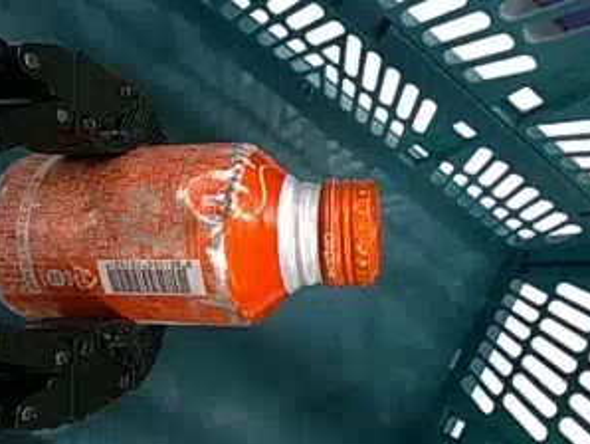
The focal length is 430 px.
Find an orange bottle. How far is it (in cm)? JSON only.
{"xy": [171, 232], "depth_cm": 14.0}
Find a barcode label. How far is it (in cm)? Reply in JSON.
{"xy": [131, 276], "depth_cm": 14.5}
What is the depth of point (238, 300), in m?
0.14
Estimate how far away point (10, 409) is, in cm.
10.8
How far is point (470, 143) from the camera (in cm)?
25.1
